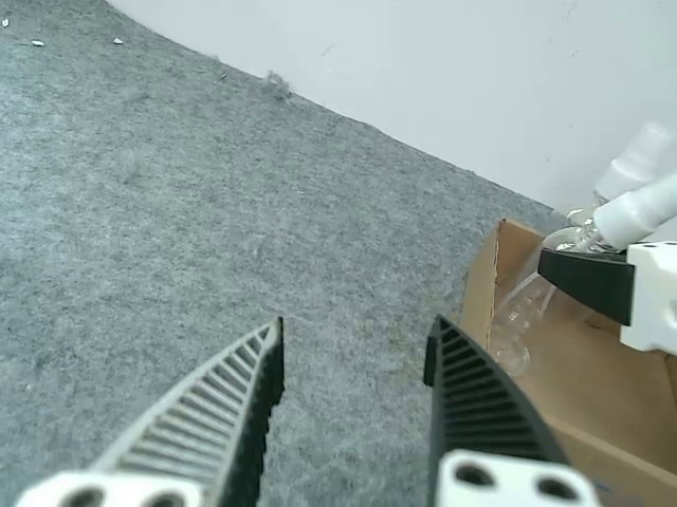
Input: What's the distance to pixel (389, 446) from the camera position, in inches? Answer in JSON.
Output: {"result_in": 9.6}
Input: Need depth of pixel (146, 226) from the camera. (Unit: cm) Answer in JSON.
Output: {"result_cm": 32.9}
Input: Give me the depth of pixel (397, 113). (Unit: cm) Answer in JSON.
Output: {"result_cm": 54.9}
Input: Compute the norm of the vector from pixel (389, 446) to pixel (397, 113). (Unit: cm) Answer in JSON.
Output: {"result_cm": 40.6}
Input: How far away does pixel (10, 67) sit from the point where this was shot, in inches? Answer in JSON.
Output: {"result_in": 16.6}
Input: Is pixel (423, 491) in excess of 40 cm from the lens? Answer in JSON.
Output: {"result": false}
